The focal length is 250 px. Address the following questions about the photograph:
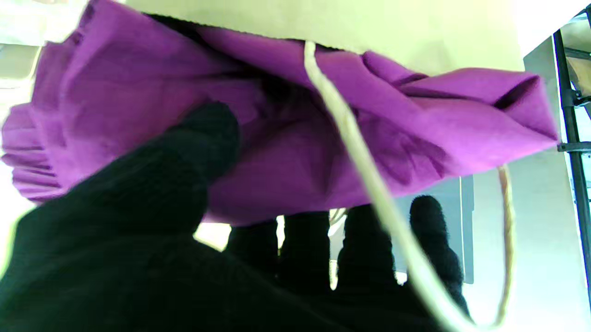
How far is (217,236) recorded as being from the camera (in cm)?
52.3

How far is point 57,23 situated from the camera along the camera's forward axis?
48.5 cm

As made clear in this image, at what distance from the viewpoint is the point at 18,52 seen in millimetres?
599

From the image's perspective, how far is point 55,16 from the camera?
469mm

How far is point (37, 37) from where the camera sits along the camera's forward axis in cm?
53.2

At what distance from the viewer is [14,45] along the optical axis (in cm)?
57.2

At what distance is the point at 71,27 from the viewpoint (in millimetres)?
491

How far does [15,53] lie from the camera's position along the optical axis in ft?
1.984

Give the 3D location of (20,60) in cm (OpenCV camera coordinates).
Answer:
(-70.9, -26.0, 62.8)

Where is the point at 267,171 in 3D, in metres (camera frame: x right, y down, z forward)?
(-0.013, 0.004, 0.109)

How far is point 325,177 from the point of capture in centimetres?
11.3

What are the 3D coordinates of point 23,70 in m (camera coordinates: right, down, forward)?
(-0.698, -0.233, 0.625)
